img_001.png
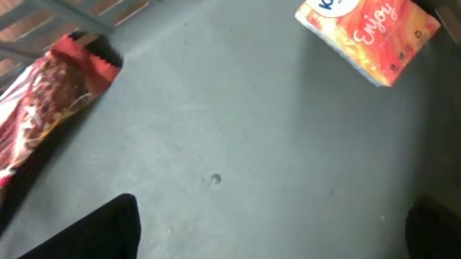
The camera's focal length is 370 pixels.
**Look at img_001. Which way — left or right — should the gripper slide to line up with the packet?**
right

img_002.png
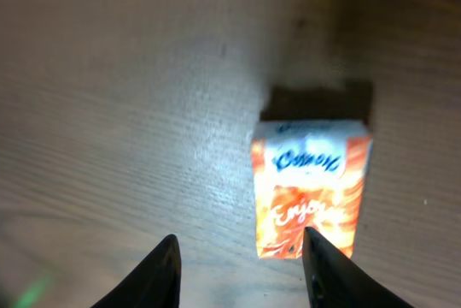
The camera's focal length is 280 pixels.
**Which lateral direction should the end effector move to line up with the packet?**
right

